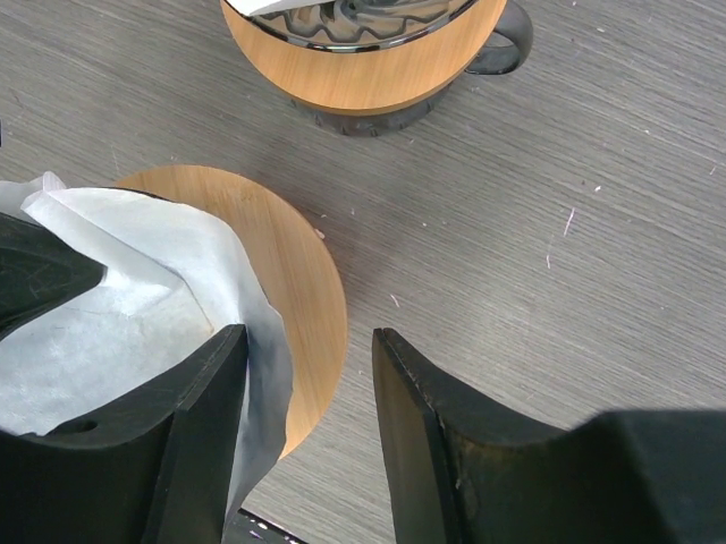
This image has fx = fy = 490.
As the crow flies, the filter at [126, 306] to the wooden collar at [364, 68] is 13.0 centimetres.
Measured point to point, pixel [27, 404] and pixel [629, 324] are 31.4 centimetres apart.
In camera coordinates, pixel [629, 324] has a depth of 31.1 centimetres.
